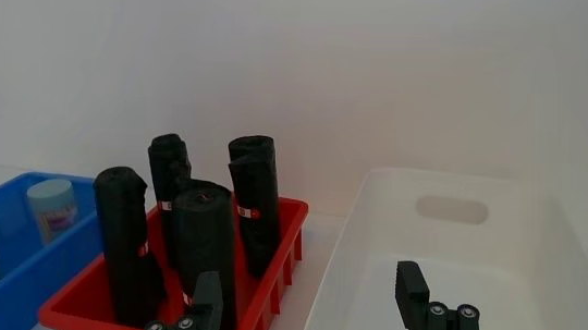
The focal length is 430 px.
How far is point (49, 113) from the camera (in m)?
0.701
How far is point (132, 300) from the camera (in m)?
0.400
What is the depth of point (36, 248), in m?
0.553
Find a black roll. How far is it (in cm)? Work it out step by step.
Location: (137, 290)
Endpoints: (104, 251), (147, 244)
Size in the image = √((147 - 104)² + (251 - 244)²) = 44 px
Real size ≈ 3.7 cm
Depth = focal length · real size / size in the image = 430 · 3.7 / 44 = 36.2 cm
